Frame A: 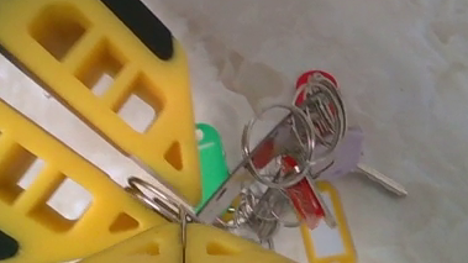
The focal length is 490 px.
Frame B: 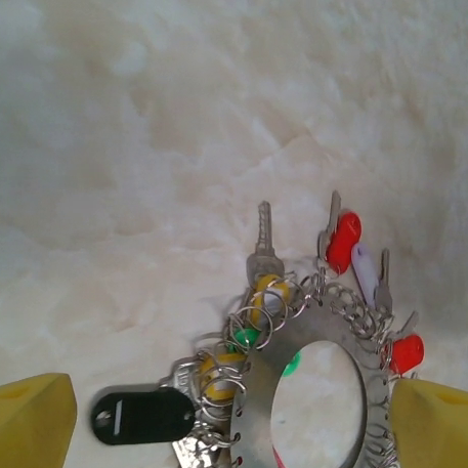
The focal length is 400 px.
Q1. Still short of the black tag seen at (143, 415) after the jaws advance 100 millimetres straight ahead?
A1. no

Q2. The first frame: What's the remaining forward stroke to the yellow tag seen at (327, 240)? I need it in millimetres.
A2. I'd say 107 millimetres.

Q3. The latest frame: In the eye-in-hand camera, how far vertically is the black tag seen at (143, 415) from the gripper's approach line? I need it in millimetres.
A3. A correction of 74 millimetres down.

